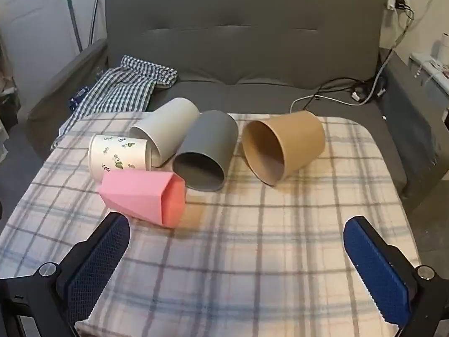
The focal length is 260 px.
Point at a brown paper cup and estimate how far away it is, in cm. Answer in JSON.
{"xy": [283, 144], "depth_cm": 29.6}
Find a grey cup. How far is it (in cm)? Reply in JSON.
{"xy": [199, 164], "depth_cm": 35.8}
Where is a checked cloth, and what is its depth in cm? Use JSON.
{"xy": [255, 285], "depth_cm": 23.7}
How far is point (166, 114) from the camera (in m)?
0.368
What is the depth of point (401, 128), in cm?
69.9
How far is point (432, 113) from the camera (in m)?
0.596
